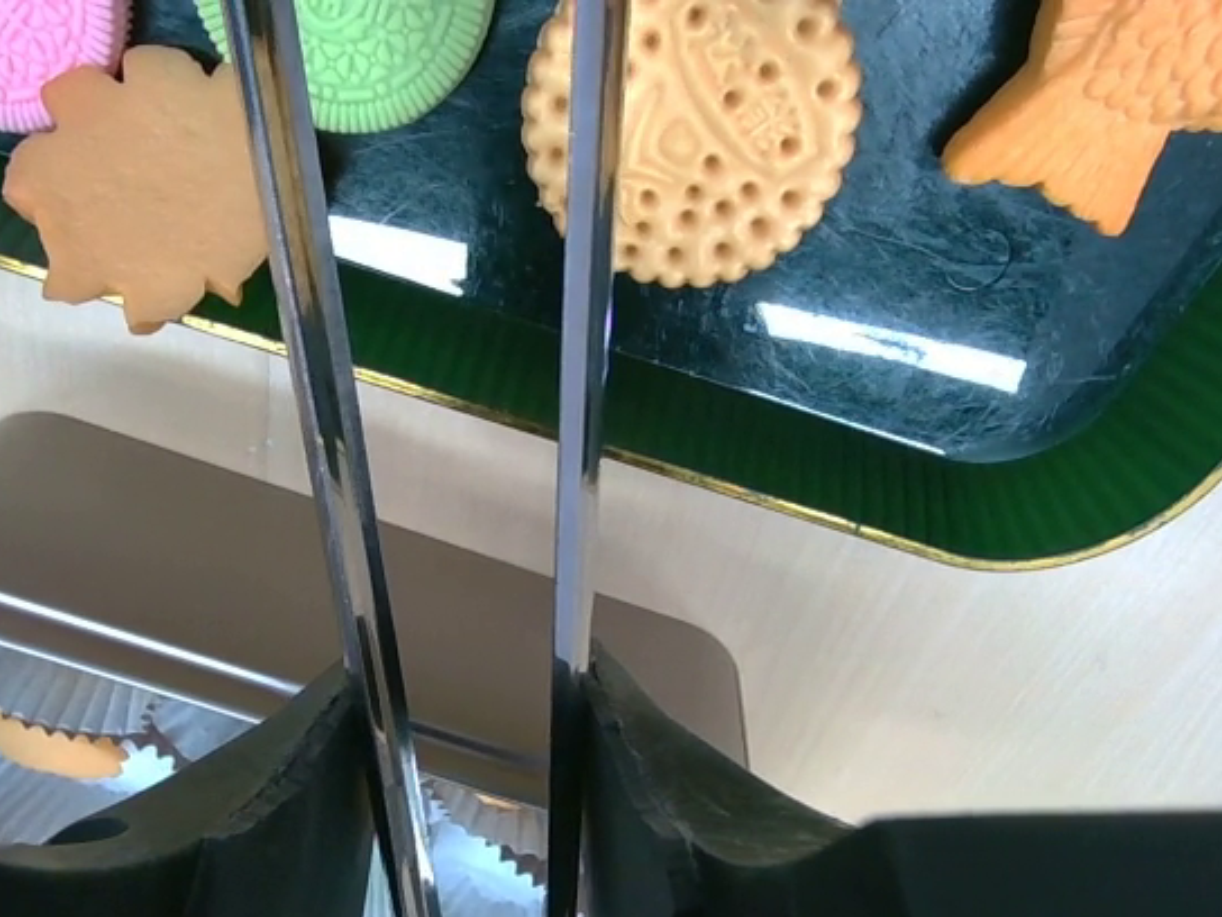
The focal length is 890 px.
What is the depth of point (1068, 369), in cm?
15.2
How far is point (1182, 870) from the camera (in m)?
0.032
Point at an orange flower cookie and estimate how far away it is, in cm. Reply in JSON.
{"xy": [138, 192], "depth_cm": 13.4}
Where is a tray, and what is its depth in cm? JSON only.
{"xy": [1097, 439], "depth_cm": 15.4}
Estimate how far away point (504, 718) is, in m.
0.160
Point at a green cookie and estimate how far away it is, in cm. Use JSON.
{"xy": [382, 57], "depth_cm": 12.8}
